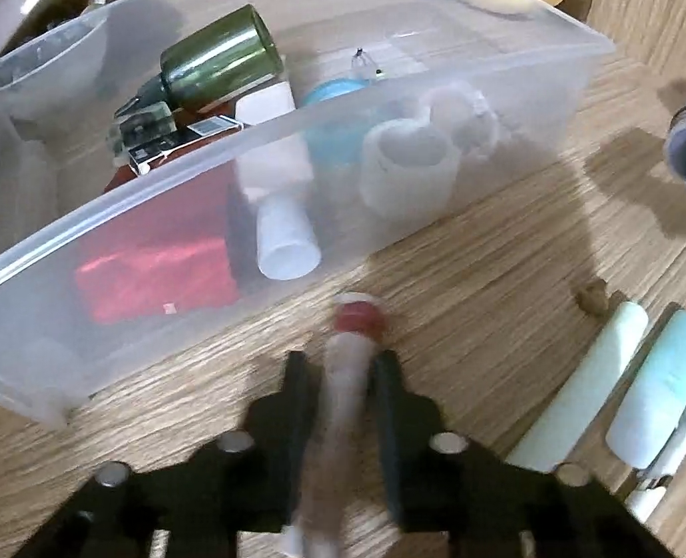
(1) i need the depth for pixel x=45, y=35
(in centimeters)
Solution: 13.2cm
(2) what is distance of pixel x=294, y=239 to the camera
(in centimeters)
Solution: 11.7cm
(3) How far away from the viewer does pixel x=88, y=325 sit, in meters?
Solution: 0.091m
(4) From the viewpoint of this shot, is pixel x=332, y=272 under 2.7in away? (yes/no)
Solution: No
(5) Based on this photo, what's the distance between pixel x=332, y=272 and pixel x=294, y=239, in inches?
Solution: 1.3in
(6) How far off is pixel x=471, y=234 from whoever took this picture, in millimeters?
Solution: 161mm
